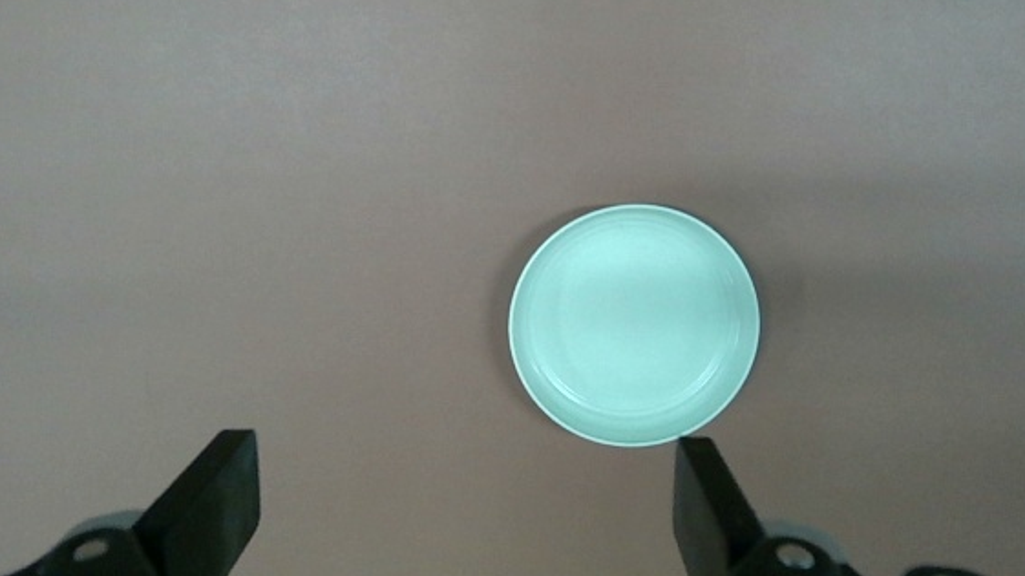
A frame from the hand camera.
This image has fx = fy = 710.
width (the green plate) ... 197 millimetres
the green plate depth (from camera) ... 581 millimetres
